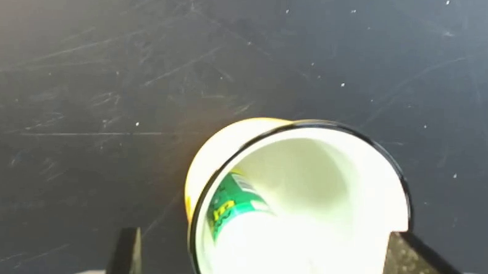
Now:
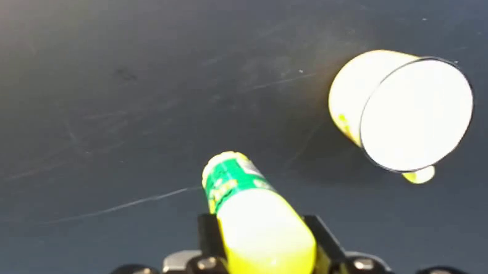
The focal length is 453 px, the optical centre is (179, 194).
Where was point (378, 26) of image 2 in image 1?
[269, 78]
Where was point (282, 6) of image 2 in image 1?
[113, 8]
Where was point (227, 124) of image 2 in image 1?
[2, 186]
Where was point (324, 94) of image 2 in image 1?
[173, 171]
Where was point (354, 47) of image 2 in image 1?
[229, 104]
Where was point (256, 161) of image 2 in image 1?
[49, 260]
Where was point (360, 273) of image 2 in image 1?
on the gripper
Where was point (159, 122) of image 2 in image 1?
out of view
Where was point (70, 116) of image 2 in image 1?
out of view
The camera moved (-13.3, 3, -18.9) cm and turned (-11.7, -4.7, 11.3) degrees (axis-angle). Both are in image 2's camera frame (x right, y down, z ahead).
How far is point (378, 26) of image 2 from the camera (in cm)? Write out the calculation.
Match in image 1: (269, 78)
Lens distortion: small
Corrected for the turn = (269, 78) rotated by (11.7, 4.7, -11.3) degrees = (281, -52)
Parallax in x = 281 - 378 = -97 px
Pixels from centre = 281 - 179 = 102 px
Depth = (focal length * move right - pixels from centre * move ahead) / parallax = (453 * (-13.3) - 102 * (-18.9)) / (-97) = (-6024.9 - (-1927.8)) / (-97) = -4097.1 / (-97) = 42.2 cm
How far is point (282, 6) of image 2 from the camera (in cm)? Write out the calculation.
Match in image 1: (113, 8)
Lens distortion: small
Corrected for the turn = (113, 8) rotated by (11.7, 4.7, -11.3) degrees = (97, -92)
Parallax in x = 97 - 282 = -185 px
Pixels from centre = 97 - 179 = -82 px
Depth = (focal length * move right - pixels from centre * move ahead) / parallax = (453 * (-13.3) - (-82) * (-18.9)) / (-185) = (-6024.9 - 1549.8) / (-185) = -7574.7 / (-185) = 40.9 cm
